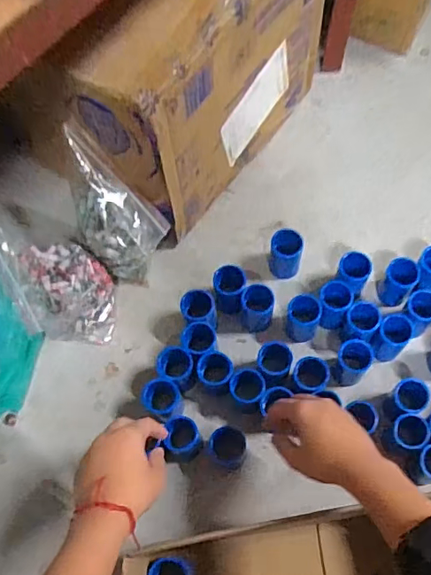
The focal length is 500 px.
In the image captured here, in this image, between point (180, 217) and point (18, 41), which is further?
point (180, 217)

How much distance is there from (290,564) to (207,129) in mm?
475

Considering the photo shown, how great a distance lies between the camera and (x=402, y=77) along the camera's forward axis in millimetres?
783

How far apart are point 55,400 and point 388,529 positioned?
1.399 ft

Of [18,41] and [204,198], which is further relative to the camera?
[204,198]

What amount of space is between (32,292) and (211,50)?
30.2cm

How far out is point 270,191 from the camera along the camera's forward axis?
0.71 m

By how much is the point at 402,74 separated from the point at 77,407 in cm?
64.6

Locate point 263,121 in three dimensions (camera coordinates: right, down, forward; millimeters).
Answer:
(64, -200, 697)

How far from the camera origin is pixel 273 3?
1.871 feet

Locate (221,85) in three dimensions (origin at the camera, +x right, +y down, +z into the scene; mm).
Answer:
(9, -193, 563)

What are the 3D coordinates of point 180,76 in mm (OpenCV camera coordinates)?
(-28, -176, 497)

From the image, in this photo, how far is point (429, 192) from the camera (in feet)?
2.30

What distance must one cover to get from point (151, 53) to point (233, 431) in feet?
1.17

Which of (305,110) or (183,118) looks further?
(305,110)

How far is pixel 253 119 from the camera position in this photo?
2.202 ft

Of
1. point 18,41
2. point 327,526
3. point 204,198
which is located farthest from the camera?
point 204,198

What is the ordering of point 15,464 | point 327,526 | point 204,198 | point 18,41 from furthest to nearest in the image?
point 204,198, point 15,464, point 327,526, point 18,41

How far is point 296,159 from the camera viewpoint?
28.71 inches

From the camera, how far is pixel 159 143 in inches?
20.50

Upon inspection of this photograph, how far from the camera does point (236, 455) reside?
52.1 centimetres

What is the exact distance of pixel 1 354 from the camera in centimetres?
59.2

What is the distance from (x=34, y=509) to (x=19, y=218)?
1.195 feet
